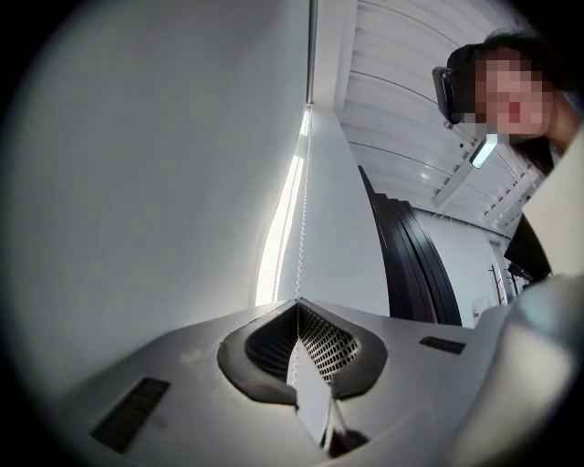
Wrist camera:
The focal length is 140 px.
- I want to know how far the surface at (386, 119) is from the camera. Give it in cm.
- approx. 105.1 centimeters
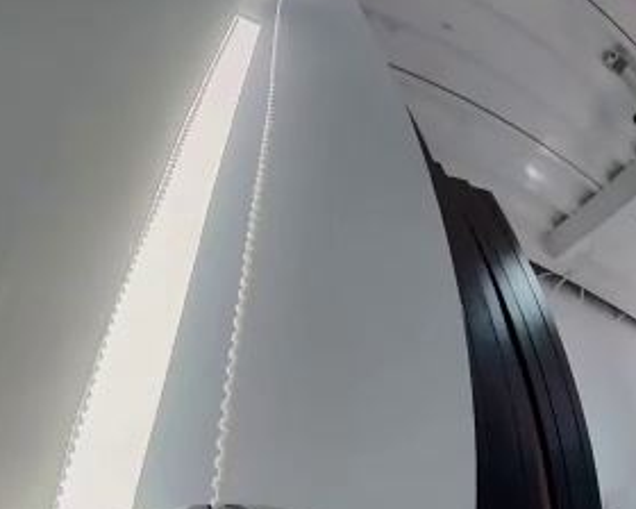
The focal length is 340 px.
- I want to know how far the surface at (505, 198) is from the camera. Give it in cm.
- approx. 219.3 centimeters
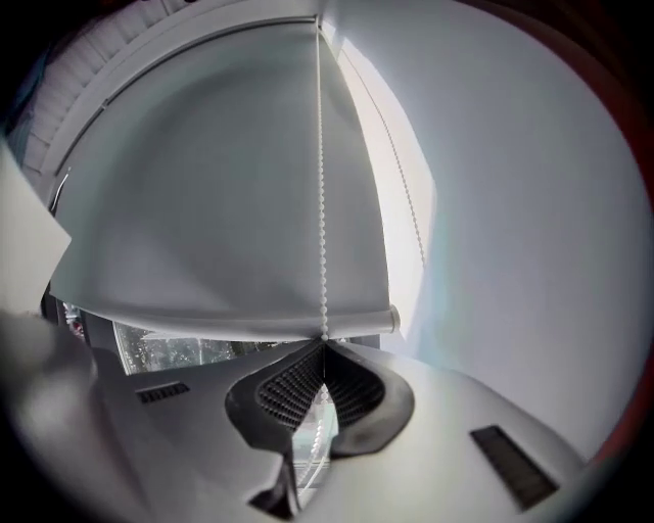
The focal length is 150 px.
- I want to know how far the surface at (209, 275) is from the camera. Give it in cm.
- approx. 11.2 centimeters
